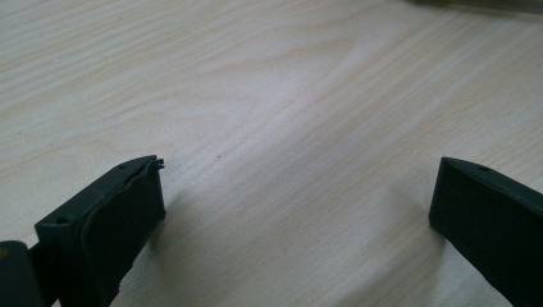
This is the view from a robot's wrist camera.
depth of the bench at pixel (269, 82)
Answer:
Approx. 4.9 in
Of pixel (128, 192) and pixel (377, 238), which sits deeper in the scene?
Answer:
Pixel (377, 238)
Now determine: pixel (124, 15) or pixel (167, 221), which is farther from the camera?
Answer:
Pixel (124, 15)
How far is pixel (117, 119) from where the picture was taken?
Answer:
Approx. 4.6 in
Give the depth of pixel (50, 170) relative to the camera.
Answer:
Approx. 4.2 in
Let me know the depth of pixel (279, 262).
Answer:
Approx. 3.6 in
Distance from pixel (377, 238) to the bench at pixel (269, 82)?
Answer:
Approx. 3.0 in
So how far is pixel (167, 221) from pixel (50, 170)?
Answer:
Approx. 2.1 in
